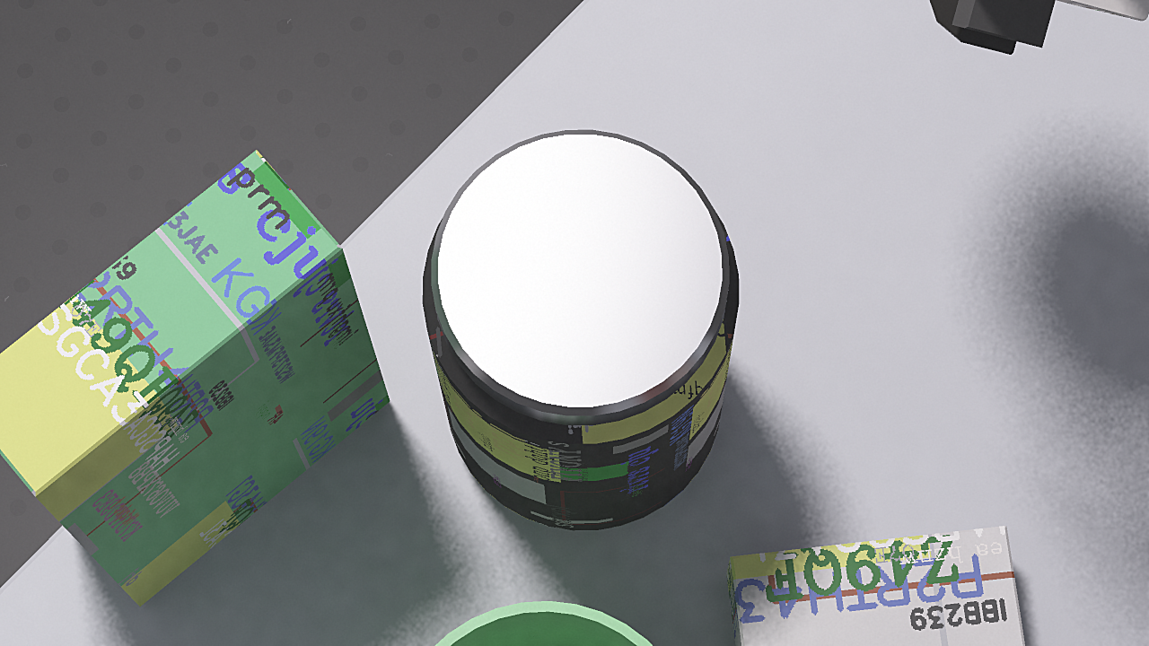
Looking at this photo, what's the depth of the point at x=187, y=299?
73.7 cm
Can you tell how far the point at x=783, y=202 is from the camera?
92.0 cm
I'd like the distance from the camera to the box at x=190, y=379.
73.9 cm
